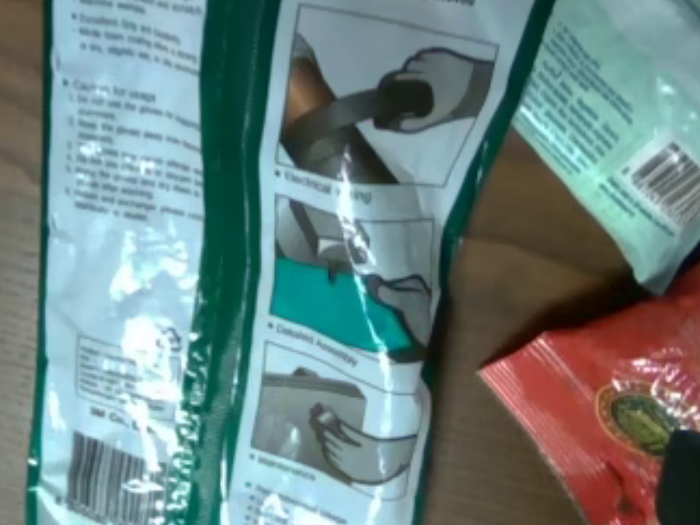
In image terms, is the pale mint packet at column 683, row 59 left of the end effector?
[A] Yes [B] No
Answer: B
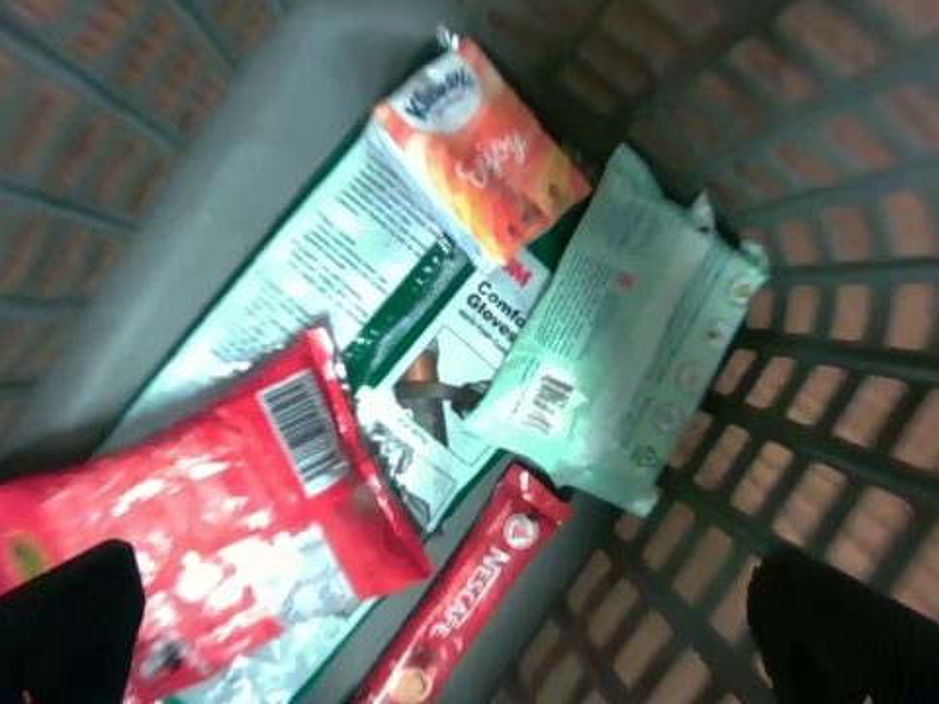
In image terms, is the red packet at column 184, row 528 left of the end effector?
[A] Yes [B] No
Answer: A
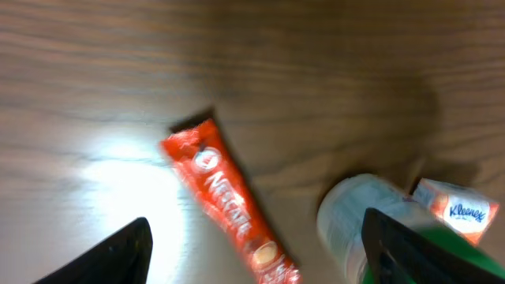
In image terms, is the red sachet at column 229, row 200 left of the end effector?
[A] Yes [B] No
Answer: A
